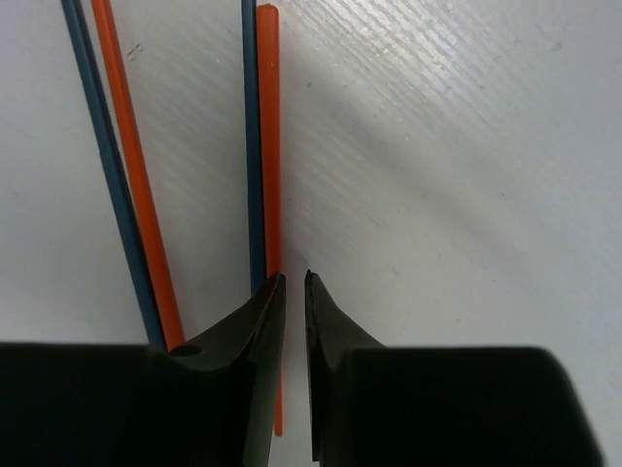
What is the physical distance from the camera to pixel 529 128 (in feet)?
0.441

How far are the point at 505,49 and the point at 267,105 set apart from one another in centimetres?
8.1

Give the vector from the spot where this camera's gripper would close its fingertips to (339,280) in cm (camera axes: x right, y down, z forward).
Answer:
(1.8, 0.1, 1.0)

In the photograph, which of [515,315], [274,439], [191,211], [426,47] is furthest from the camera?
[274,439]

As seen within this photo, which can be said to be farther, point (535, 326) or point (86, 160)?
point (535, 326)

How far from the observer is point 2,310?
16.4cm

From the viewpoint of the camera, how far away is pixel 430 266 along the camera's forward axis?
0.157 m

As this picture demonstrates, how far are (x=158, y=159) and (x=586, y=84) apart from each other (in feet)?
0.497

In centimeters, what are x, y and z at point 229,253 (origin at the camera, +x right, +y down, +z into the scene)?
(-3.3, 0.6, 15.3)

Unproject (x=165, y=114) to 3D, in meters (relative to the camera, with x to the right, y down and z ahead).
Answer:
(-0.050, -0.043, 0.131)

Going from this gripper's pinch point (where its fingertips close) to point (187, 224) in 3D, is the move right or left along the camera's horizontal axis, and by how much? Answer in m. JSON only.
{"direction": "left", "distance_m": 0.042}

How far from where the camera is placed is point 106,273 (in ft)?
0.514

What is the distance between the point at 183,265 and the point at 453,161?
4.43 inches

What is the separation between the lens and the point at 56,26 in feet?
0.393

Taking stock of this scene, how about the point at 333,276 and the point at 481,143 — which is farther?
the point at 333,276

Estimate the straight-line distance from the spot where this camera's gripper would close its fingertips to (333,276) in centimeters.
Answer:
1.8

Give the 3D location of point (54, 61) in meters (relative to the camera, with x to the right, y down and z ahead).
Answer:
(-0.085, -0.058, 0.124)

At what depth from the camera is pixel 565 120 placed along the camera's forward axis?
13.3cm

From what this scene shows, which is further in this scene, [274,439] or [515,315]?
[274,439]

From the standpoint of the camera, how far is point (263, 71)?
0.407 feet

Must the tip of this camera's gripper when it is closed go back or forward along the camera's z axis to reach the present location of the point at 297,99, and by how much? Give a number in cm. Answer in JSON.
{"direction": "back", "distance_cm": 2.0}

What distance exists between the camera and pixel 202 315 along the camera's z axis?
16.6cm

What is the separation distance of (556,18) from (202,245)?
0.477 feet

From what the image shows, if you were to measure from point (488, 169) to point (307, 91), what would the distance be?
7.2 centimetres

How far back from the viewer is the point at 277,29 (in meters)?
0.120

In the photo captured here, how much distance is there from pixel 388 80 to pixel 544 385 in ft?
0.381

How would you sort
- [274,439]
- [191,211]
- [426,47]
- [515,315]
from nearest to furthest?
[426,47], [191,211], [515,315], [274,439]
